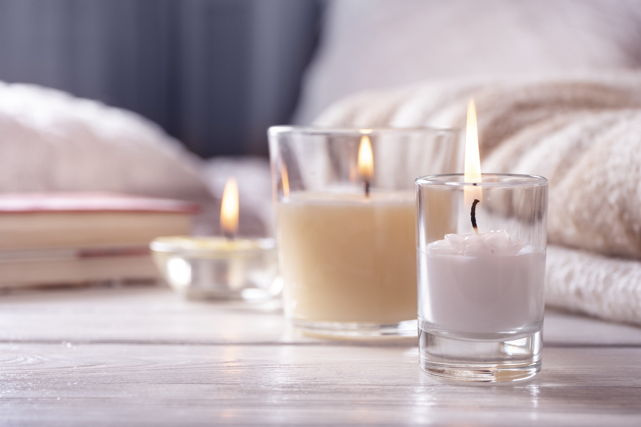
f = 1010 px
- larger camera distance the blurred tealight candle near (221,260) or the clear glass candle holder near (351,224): the blurred tealight candle
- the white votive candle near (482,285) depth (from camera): 0.367 m
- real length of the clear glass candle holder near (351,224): 0.090 m
